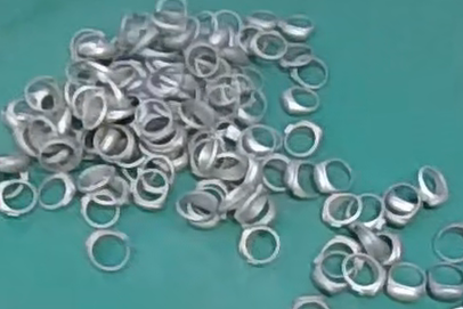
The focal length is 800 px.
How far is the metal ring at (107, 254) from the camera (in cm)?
44.4
